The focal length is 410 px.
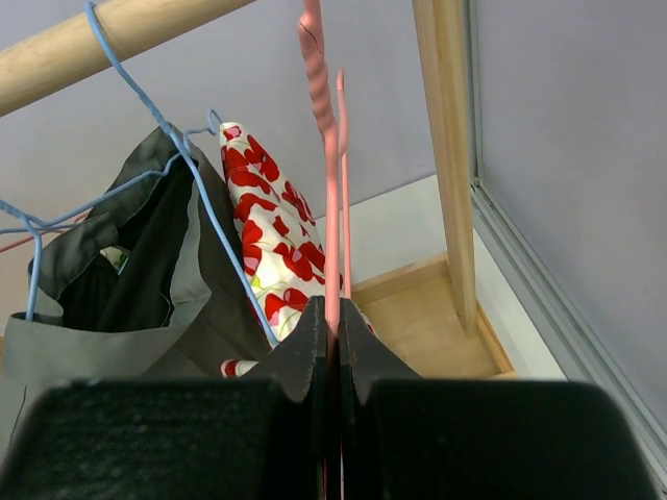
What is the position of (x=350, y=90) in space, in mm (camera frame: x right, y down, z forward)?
(22, -280, 694)

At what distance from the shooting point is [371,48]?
64.8 cm

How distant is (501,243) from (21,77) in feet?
2.312

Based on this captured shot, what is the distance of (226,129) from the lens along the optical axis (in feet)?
1.376

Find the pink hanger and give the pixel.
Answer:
[331, 188]

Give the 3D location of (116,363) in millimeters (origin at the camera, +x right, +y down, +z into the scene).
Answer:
(-149, 73, 272)

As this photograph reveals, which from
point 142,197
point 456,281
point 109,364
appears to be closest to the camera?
point 109,364

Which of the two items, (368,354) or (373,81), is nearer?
(368,354)

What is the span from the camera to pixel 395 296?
2.339 feet

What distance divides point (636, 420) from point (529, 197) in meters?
0.349

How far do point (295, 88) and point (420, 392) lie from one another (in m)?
0.701

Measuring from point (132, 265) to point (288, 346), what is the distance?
0.312 m

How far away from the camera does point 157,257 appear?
0.376m

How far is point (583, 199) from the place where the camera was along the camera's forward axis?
51.5cm

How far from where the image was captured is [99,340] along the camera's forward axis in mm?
261

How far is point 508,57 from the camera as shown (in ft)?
1.911

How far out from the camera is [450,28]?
0.242 meters

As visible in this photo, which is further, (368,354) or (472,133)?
(472,133)
